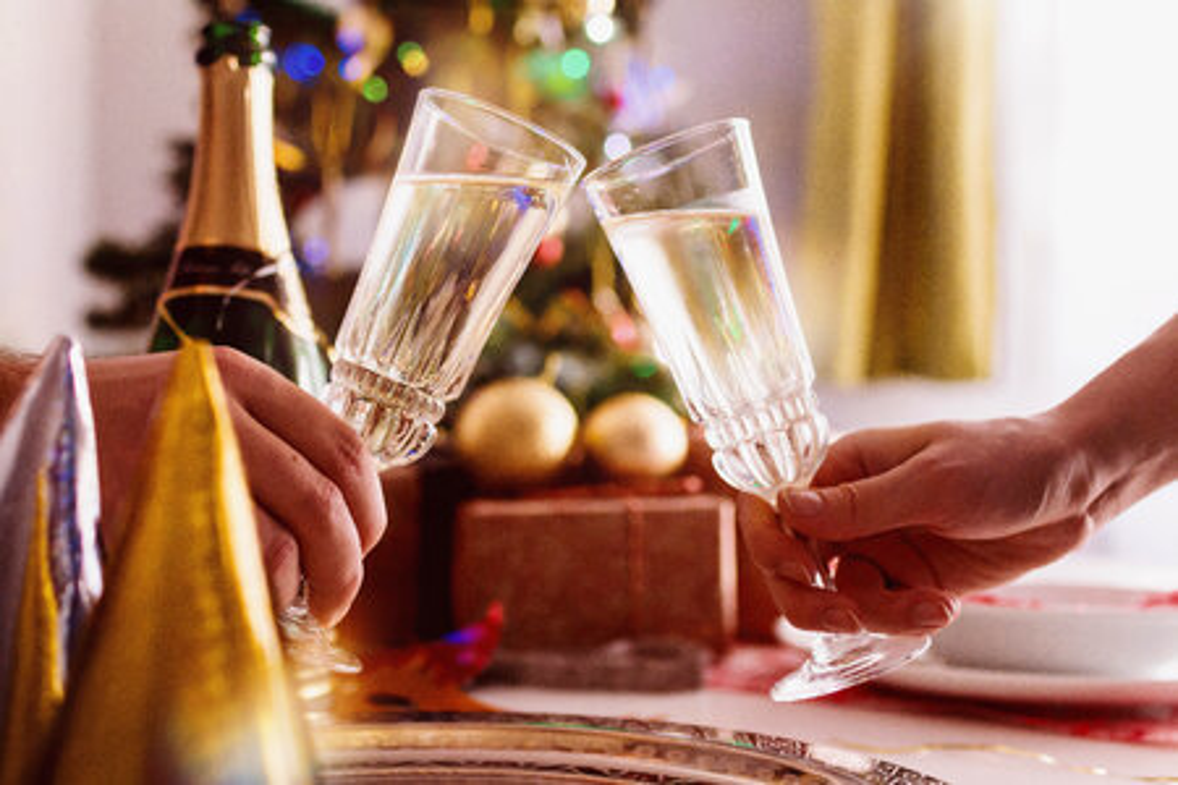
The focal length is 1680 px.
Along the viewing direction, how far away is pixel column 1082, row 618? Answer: 76.4 cm.
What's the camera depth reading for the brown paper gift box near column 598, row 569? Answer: 94.5 cm.
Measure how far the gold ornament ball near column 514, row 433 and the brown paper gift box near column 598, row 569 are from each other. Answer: 10.5 cm.
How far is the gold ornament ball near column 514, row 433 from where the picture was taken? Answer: 99.9 cm.
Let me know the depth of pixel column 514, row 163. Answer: 63.7 cm.
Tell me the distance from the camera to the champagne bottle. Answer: 79.6 cm.
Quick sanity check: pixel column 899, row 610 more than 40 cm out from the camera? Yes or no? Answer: Yes.
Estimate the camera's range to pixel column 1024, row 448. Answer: 72.7 cm.
